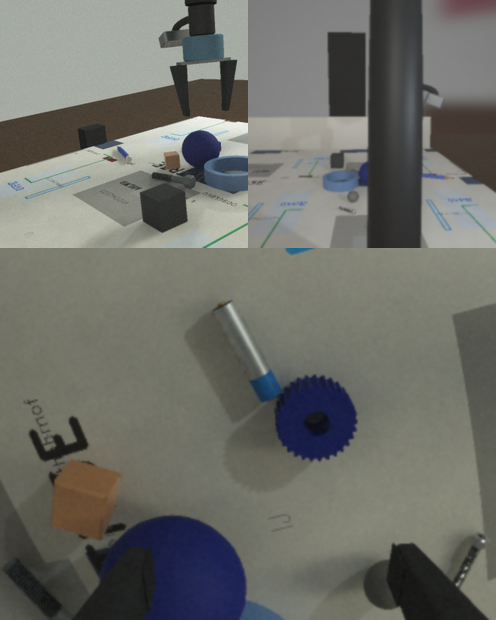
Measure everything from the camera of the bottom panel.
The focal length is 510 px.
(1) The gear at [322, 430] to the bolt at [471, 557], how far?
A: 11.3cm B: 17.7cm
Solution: A
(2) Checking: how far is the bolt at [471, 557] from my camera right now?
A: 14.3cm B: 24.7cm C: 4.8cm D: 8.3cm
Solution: B
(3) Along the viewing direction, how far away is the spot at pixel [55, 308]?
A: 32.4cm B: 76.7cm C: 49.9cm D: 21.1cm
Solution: D
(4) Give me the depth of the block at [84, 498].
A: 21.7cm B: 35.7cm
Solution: A
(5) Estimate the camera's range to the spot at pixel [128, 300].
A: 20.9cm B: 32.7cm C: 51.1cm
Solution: A
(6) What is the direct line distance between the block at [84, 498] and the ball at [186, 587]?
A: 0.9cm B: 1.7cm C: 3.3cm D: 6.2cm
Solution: D
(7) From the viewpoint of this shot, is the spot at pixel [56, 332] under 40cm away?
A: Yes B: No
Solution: A
